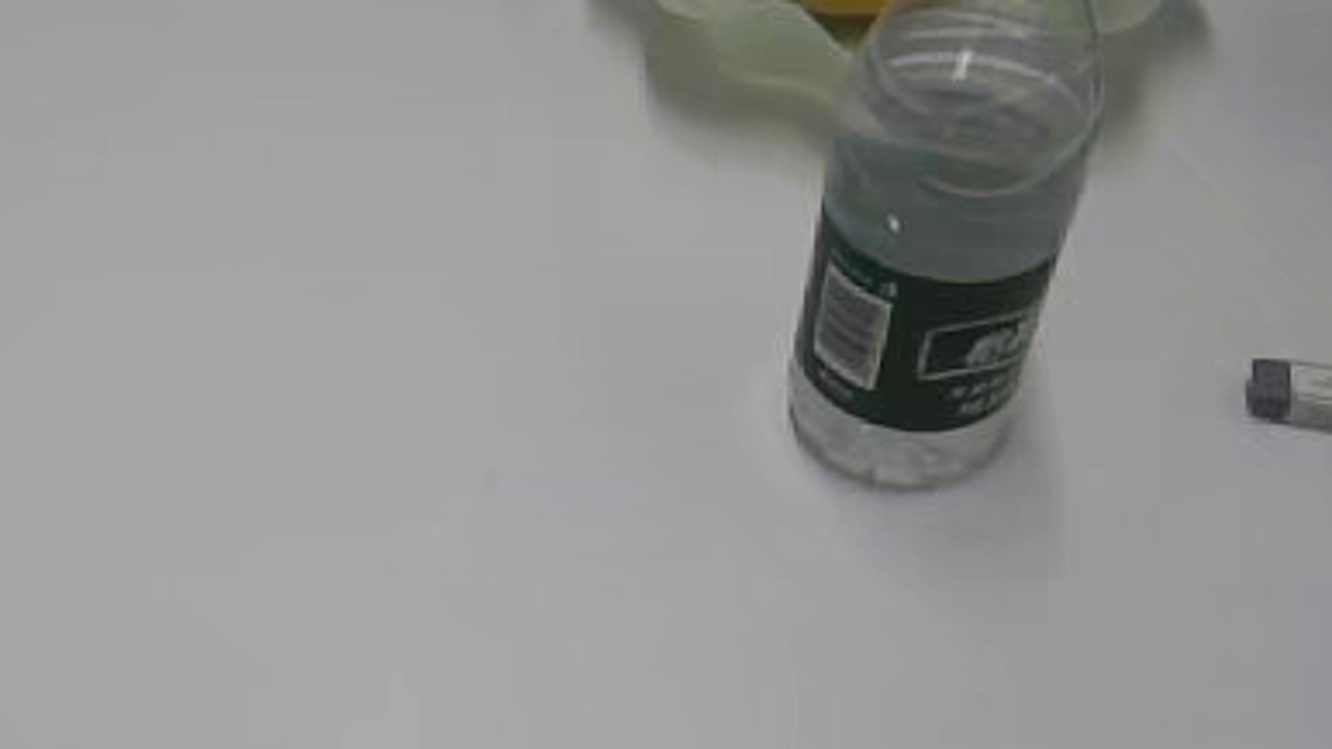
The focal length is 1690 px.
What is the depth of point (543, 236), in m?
0.521
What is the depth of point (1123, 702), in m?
0.407
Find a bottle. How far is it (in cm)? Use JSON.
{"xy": [974, 84], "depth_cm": 36.7}
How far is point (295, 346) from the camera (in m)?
0.491
